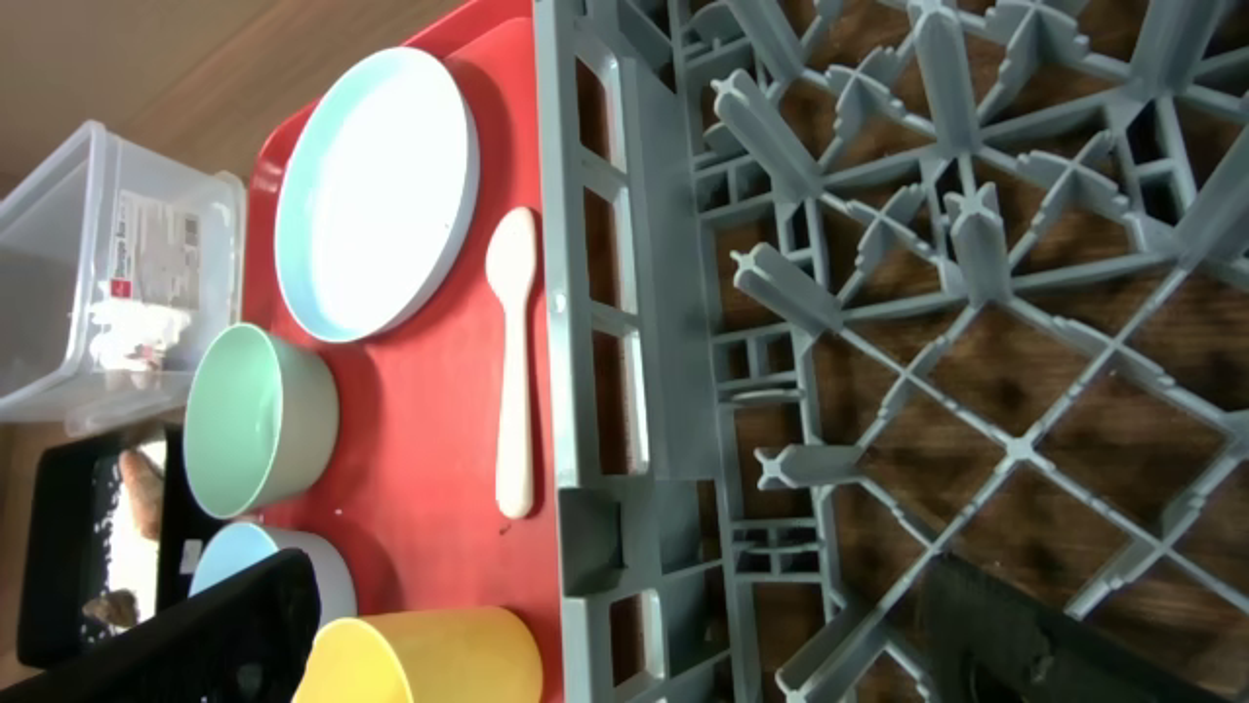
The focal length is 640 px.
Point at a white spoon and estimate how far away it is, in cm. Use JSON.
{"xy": [514, 245], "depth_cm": 32.7}
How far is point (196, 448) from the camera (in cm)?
41.0
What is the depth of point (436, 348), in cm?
35.8
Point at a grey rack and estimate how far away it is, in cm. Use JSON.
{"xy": [726, 47], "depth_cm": 26.5}
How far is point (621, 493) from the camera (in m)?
0.192
